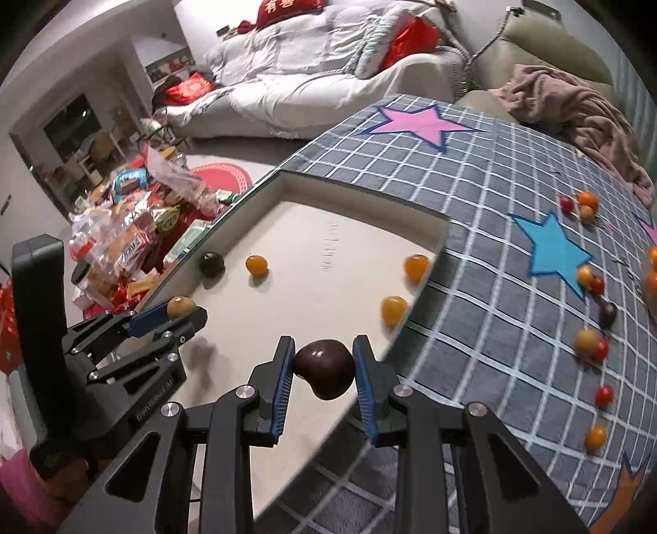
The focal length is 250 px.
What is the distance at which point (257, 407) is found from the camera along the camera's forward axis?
72 millimetres

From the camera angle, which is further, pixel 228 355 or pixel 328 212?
pixel 328 212

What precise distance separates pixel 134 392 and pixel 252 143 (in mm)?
1895

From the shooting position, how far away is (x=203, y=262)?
0.779ft

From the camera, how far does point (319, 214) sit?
10.66 inches

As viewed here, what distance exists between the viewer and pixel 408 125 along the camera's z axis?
0.376 meters

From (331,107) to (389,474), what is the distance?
120.8cm

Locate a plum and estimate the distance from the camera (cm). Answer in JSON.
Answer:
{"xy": [325, 368], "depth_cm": 10.2}

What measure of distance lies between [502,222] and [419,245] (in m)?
0.112

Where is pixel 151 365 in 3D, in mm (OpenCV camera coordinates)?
(-98, 49, 115)

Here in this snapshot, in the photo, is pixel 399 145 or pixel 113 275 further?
pixel 113 275

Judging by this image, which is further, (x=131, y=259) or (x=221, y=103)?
(x=221, y=103)

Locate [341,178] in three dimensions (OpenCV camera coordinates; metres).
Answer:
(0.025, -0.132, 0.307)

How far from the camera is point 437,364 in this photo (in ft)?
0.541

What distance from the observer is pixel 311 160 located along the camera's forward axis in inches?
13.66

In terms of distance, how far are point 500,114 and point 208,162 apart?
2004 millimetres

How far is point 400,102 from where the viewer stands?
0.446 metres

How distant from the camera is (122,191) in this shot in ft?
1.979
